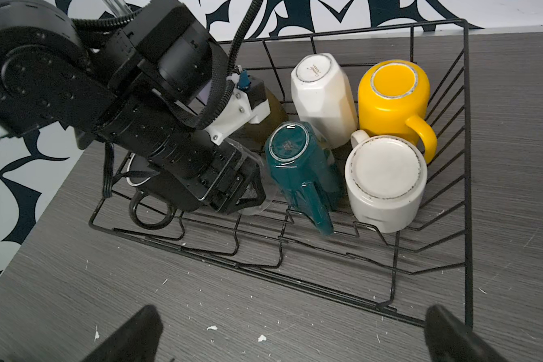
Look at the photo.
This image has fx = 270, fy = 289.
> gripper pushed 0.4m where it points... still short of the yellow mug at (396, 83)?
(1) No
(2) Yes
(1)
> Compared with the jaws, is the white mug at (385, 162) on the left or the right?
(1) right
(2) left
(1)
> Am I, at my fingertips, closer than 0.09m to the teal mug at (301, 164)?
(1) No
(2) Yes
(1)
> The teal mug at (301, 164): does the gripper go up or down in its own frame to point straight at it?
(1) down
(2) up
(1)
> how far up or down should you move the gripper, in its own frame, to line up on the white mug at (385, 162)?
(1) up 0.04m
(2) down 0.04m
(2)
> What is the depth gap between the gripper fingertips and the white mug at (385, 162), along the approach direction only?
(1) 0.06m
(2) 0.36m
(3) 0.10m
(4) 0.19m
(4)
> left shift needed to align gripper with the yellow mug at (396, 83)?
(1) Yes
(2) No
(2)
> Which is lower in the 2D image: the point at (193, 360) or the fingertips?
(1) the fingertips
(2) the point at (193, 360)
(2)
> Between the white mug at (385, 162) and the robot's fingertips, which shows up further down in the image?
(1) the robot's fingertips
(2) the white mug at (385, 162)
(1)
